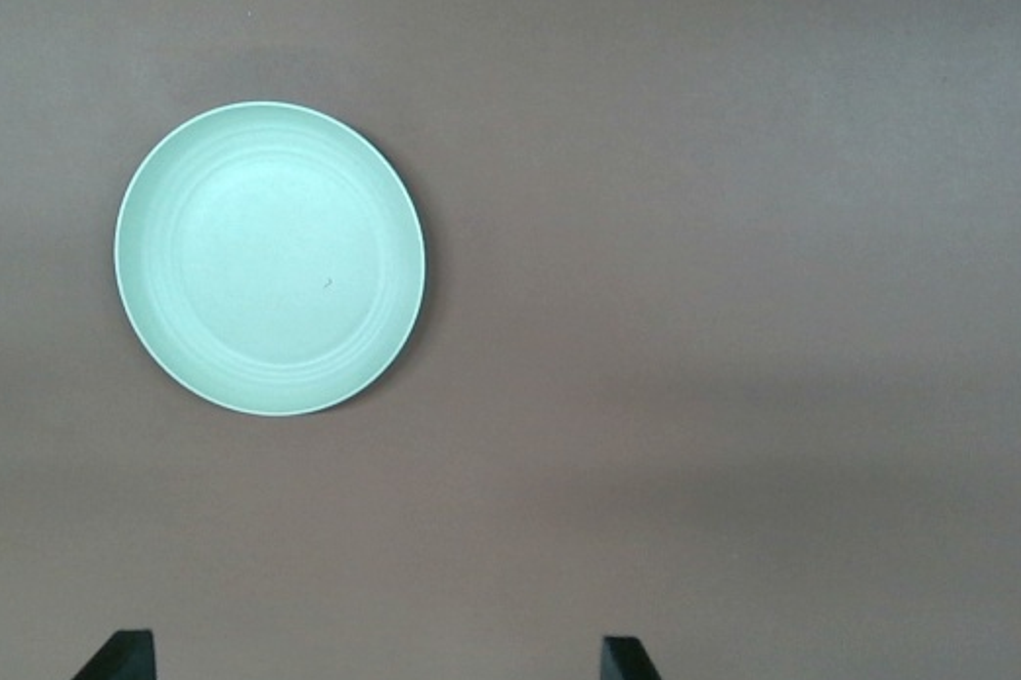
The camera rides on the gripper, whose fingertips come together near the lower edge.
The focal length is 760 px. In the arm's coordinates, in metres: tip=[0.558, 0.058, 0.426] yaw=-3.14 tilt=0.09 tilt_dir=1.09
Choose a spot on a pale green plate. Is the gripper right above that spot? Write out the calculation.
Pale green plate: pixel (270, 255)
Going straight down, the gripper lands at: (437, 348)
Error right in the image ≈ -0.123 m
Error up in the image ≈ 0.071 m
Image right, in the arm's axes = (cos(yaw), sin(yaw)) = (cos(-3.14), sin(-3.14)) = (-1.000, -0.002)
Image up, in the arm's axes = (-sin(yaw), cos(yaw)) = (0.002, -1.000)
Move = error right × image right + error up × image up = -0.123 × (-1.000, -0.002) + 0.071 × (0.002, -1.000) = (0.123, -0.071) m
Goal = tip + move = (0.558, 0.058) + (0.123, -0.071) = (0.681, -0.013) m
Distance to move = √(0.123² + (-0.071)²) = 0.142 m
Lined up (within 0.02 m)? 0.142 ≥ 0.02, so no
